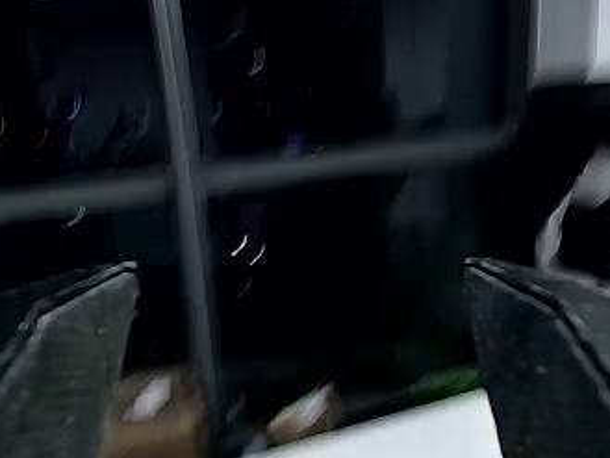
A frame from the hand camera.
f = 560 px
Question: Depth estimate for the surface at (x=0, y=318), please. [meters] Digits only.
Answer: 0.070

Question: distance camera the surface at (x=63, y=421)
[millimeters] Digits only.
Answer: 73

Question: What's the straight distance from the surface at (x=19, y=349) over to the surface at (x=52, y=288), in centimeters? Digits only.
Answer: 1.9

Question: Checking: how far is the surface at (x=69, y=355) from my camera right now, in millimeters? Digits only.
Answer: 75

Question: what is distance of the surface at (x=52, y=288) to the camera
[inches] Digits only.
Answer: 3.2

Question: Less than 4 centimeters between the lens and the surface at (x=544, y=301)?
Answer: No

